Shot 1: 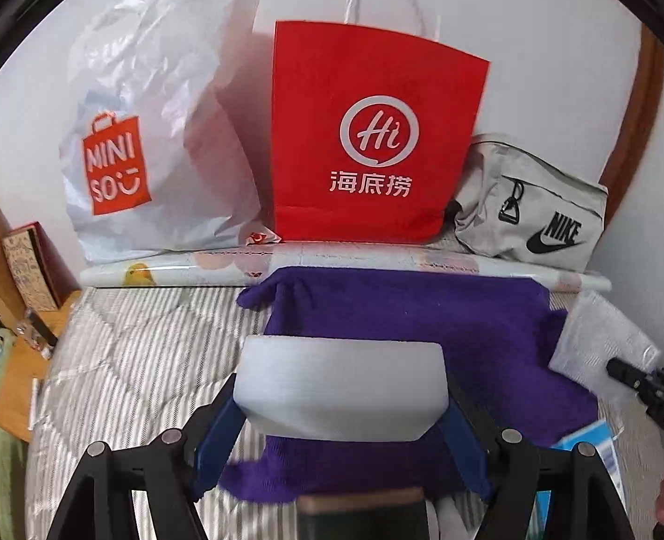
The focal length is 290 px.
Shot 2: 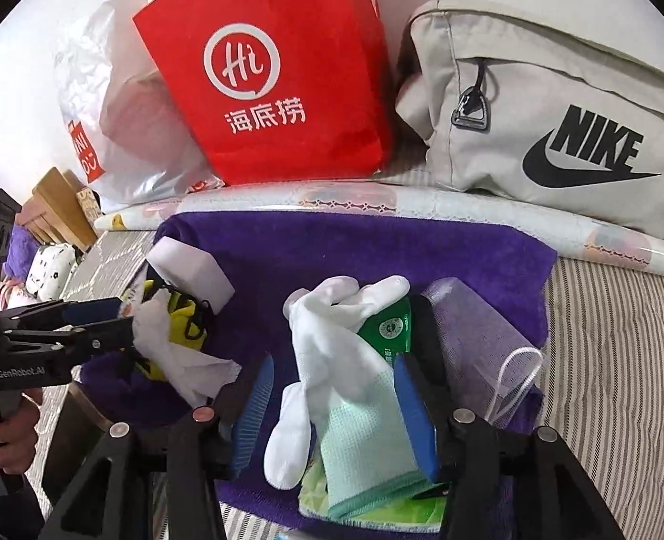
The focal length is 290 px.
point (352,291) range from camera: 18.4 centimetres
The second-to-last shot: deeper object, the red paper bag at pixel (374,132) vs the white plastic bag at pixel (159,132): The red paper bag
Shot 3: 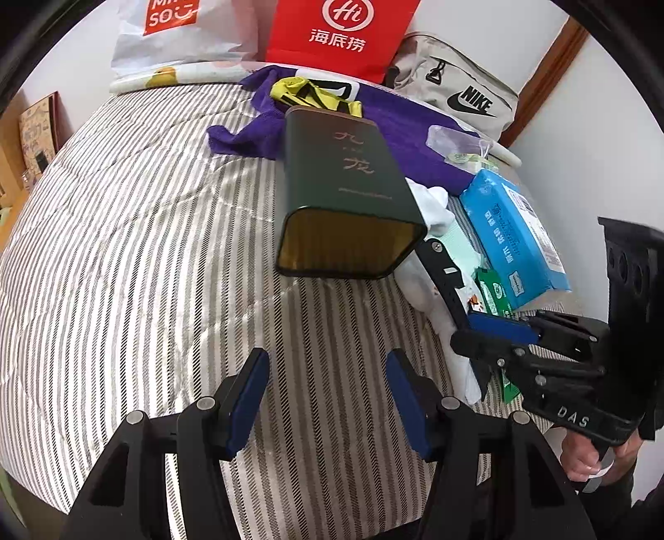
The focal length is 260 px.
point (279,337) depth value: 14.3 centimetres
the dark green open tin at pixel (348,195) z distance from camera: 11.9 centimetres
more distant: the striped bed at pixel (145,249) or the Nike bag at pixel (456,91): The Nike bag
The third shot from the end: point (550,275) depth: 34.6 centimetres
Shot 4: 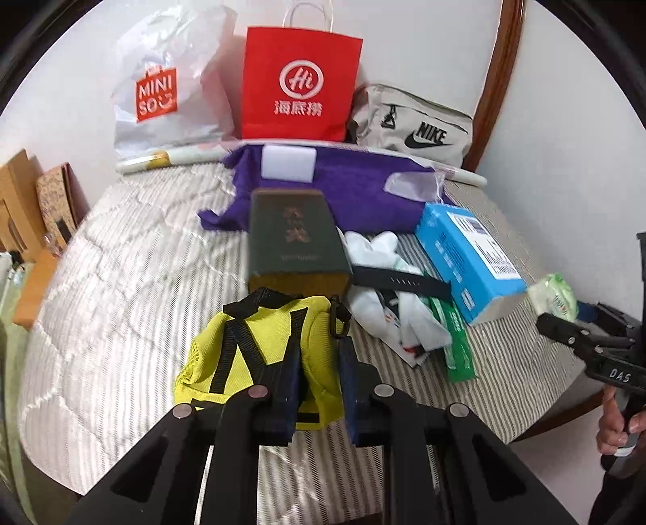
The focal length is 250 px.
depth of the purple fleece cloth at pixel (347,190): 37.5 centimetres
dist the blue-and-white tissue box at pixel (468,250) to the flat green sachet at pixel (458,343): 10.1 centimetres
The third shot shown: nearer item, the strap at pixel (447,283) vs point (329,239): Point (329,239)
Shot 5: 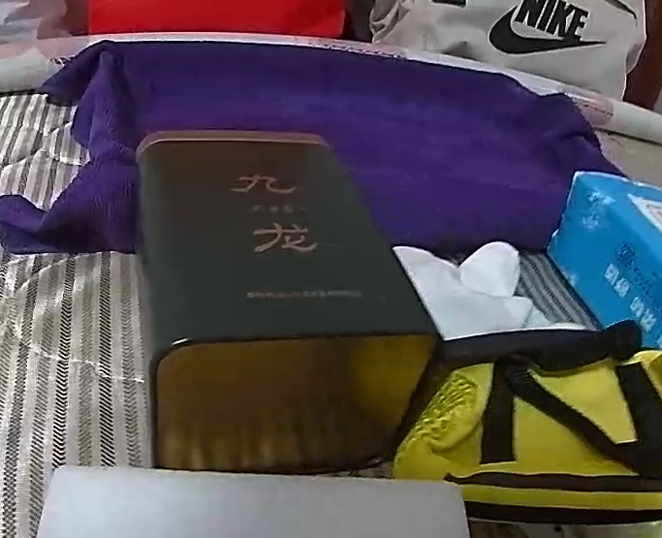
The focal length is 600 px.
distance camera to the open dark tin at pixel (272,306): 14.9 centimetres
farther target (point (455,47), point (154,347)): Point (455,47)
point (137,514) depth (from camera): 9.2 centimetres
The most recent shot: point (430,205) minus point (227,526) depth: 19.0 centimetres
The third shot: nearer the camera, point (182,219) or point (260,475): Point (260,475)
